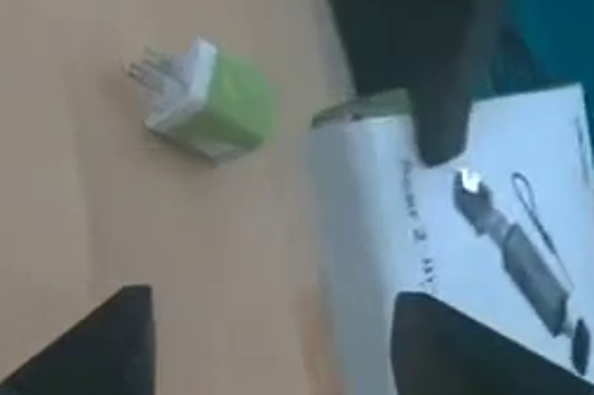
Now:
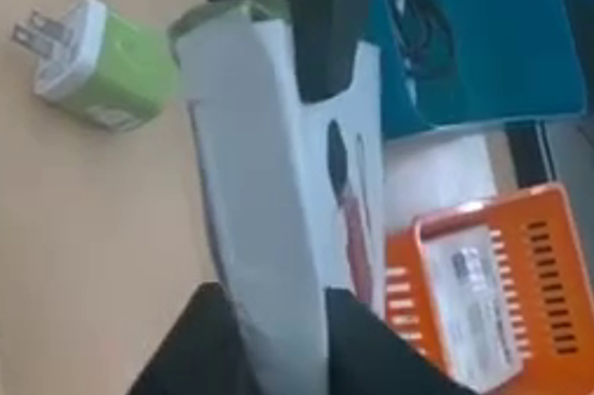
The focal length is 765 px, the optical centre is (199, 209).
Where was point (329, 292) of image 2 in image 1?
moved
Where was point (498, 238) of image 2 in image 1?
hidden
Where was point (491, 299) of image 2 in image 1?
hidden
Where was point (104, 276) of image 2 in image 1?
[205, 299]
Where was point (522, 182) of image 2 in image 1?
out of view
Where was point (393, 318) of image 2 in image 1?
hidden
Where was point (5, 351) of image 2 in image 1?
hidden
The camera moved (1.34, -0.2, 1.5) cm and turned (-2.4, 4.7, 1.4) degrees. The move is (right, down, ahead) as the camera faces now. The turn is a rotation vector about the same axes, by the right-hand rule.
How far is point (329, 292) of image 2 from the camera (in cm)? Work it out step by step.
Match in image 1: it moved, so can't triangulate
Estimated depth ≈ 9.4 cm
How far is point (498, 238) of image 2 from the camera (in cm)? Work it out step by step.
Match in image 1: hidden, so can't triangulate
Estimated depth ≈ 43.2 cm
